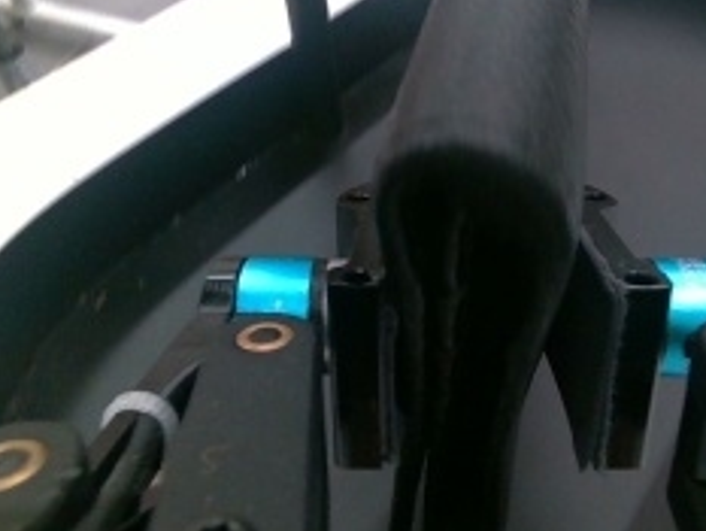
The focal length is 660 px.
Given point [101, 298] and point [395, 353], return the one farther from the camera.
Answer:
point [101, 298]
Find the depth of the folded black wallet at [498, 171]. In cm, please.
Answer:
about 6.9 centimetres
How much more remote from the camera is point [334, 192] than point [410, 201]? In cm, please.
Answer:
about 12.7 centimetres
